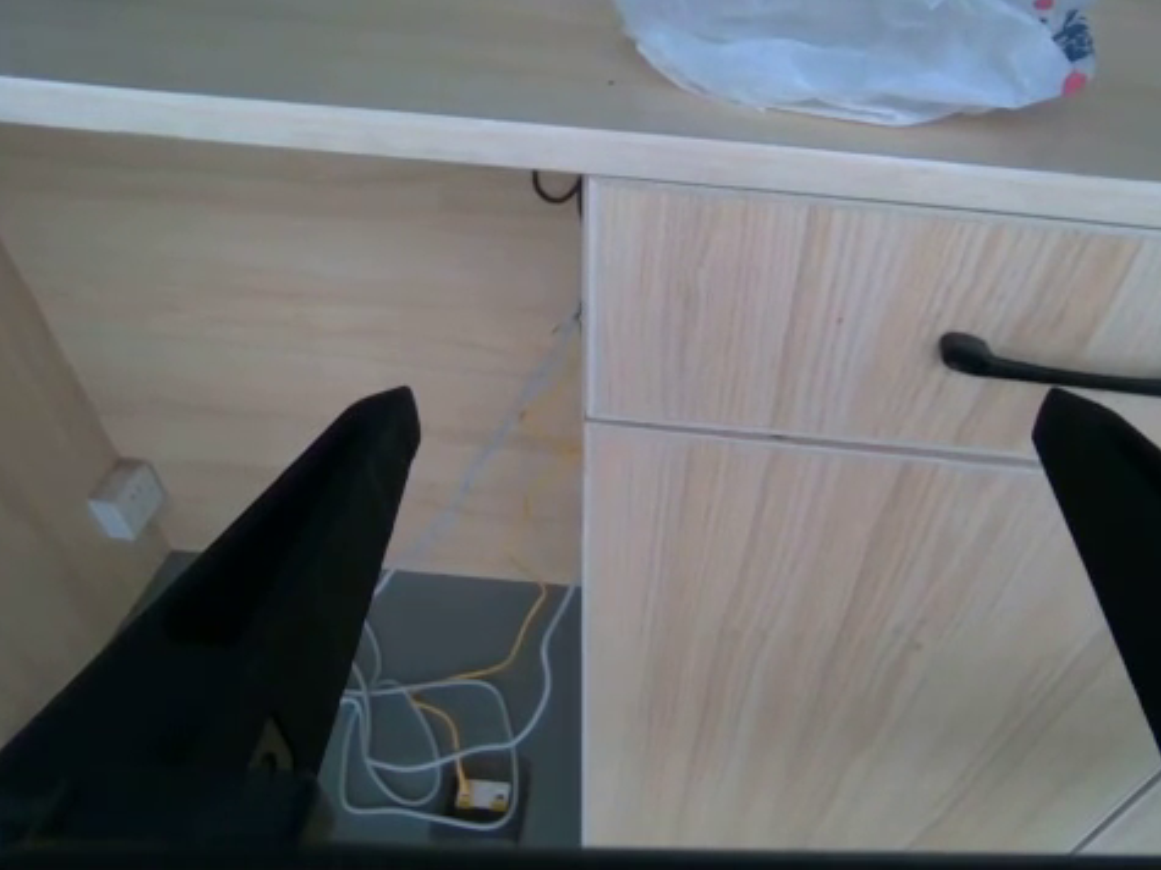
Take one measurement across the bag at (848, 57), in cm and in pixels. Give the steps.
True size ≈ 18.7 cm
Endpoints: (646, 57), (1093, 57)
Apparent size = 1093 − 646 = 447 px
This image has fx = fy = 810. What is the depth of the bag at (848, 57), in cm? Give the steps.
Distance from the camera = focal length × true size ÷ apparent size = 810 × 18.7 ÷ 447 = 33.9 cm
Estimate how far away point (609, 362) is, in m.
0.373
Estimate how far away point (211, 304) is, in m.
0.959
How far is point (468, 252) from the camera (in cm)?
89.9
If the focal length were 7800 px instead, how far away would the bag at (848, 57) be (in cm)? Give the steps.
Distance from the camera = focal length × true size ÷ apparent size = 7800 × 18.7 ÷ 447 = 326.3 cm
